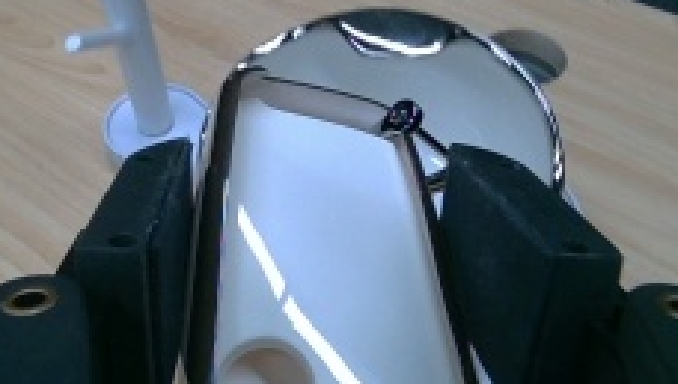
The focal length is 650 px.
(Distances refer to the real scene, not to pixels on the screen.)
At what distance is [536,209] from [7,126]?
354 mm

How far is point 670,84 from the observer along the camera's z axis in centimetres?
38.7

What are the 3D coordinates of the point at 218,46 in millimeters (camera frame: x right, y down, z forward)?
(-77, -93, 404)

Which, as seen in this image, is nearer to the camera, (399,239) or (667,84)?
(399,239)

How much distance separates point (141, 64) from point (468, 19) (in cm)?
21.7

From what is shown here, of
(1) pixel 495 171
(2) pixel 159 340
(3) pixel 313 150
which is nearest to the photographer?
(2) pixel 159 340

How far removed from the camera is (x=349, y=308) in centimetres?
9.5

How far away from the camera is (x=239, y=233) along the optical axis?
100 millimetres

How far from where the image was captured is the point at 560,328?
0.261 feet

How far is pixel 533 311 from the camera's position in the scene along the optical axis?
3.16 inches

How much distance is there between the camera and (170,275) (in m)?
0.083

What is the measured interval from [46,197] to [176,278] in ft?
0.914

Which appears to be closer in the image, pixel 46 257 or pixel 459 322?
pixel 459 322

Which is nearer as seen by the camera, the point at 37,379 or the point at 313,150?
the point at 37,379

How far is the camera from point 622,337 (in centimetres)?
7.4

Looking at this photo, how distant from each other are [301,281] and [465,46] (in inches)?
6.58

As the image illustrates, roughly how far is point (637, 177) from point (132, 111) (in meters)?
0.269

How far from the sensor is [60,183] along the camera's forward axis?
1.107ft

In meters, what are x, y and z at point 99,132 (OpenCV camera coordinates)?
(-0.138, -0.034, 0.359)

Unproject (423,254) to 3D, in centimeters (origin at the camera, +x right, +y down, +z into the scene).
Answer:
(1.3, 1.0, 10.7)

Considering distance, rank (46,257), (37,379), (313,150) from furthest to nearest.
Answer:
(46,257)
(313,150)
(37,379)

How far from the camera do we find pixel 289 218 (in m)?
0.106

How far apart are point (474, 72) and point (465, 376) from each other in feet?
0.575
